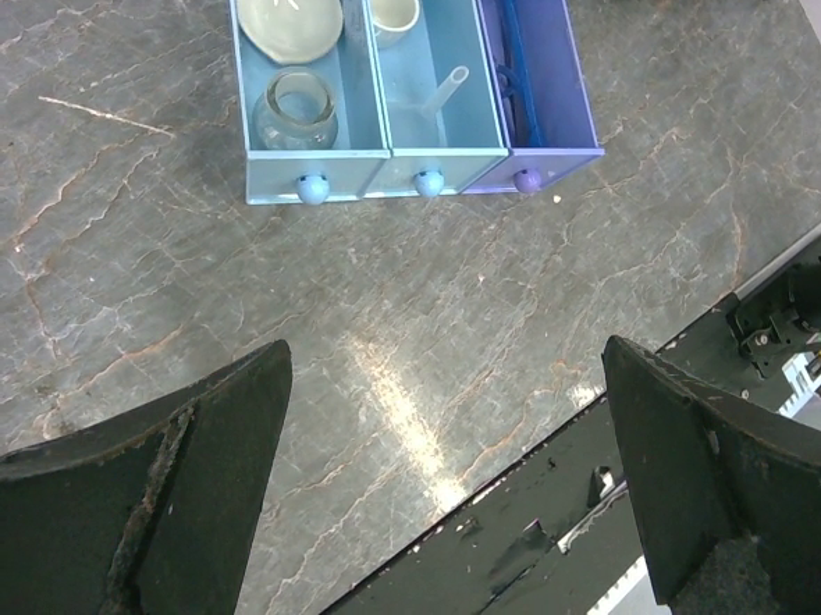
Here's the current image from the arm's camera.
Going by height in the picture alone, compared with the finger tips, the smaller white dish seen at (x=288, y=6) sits higher.
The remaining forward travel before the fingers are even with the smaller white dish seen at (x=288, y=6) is 0.282m.
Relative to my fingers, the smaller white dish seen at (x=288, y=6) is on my left.
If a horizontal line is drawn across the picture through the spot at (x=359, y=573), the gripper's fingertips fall above it.
